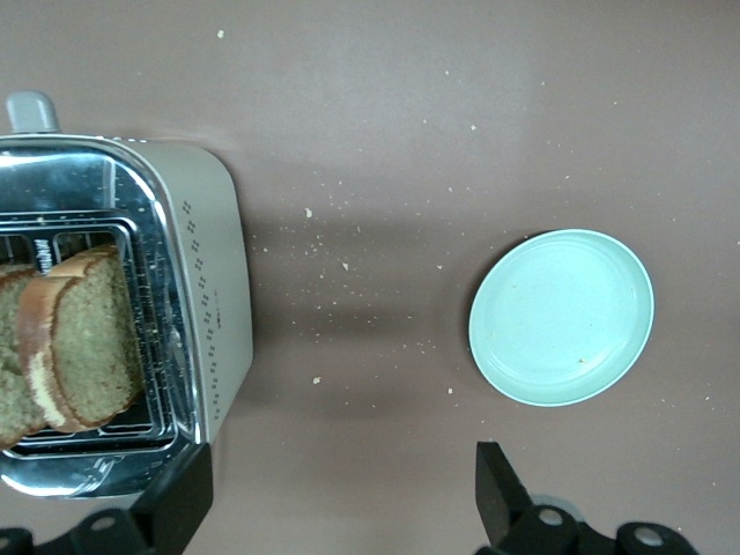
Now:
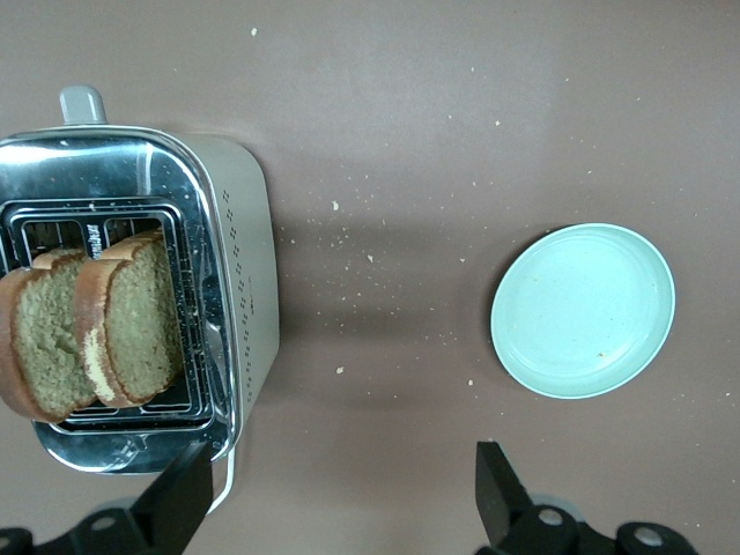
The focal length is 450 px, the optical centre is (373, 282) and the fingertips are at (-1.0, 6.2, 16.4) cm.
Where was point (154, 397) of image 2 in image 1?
[113, 418]
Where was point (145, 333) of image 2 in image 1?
[101, 352]
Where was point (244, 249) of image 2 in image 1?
[209, 261]
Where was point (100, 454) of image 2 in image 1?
[56, 479]
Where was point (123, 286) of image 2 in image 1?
[73, 304]
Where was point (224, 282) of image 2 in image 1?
[185, 298]
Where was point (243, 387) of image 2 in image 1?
[209, 405]
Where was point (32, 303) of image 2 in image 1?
out of view
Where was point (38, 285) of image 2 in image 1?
out of view
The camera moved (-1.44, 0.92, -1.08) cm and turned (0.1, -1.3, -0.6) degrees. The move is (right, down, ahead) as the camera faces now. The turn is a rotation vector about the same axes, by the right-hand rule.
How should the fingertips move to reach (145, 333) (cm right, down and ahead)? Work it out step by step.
Match in image 1: (101, 352)
Lens distortion: small
With the camera's turn undone = (101, 352) rotated by (-0.1, 1.3, 0.6) degrees = (114, 349)
Shift in x = 114 - 145 = -31 px
Pixels from centre = 114 - 373 = -259 px
Depth = (focal length * move right - pixels from centre * move ahead) / shift = (450 * (-1.44) - (-259) * (-1.08)) / (-31) = (-648 - 279.72) / (-31) = -927.72 / (-31) = 29.9 cm
Right of the camera ≈ -15.3 cm
Down from the camera ≈ 3.4 cm
From the fingertips = (right, down, depth) - fingertips = (-15.3, 3.4, 29.9) - (-1.0, 6.2, 16.4) = (-14.3, -2.8, 13.5) cm
If I closed now, would that point be between the fingertips? no
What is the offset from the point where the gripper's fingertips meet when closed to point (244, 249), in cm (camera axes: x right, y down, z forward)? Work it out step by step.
Match in image 1: (209, 261)
Lens distortion: small
With the camera's turn undone = (209, 261) rotated by (-0.1, 1.3, 0.6) degrees = (221, 260)
Shift in x = 221 - 244 = -23 px
Pixels from centre = 221 - 373 = -152 px
Depth = (focal length * move right - pixels from centre * move ahead) / shift = (450 * (-1.44) - (-152) * (-1.08)) / (-23) = (-648 - 164.16) / (-23) = -812.16 / (-23) = 35.3 cm
Right of the camera = (x - centre x) * depth / focal length = (244 - 373) * 35.3 / 450 = -10.1 cm
Down from the camera = (y - centre y) * depth / focal length = (249 - 282) * 35.3 / 450 = -2.6 cm
From the fingertips = (right, down, depth) - fingertips = (-10.1, -2.6, 35.3) - (-1.0, 6.2, 16.4) = (-9.1, -8.8, 18.9) cm
If I closed now, would that point be between the fingertips? no
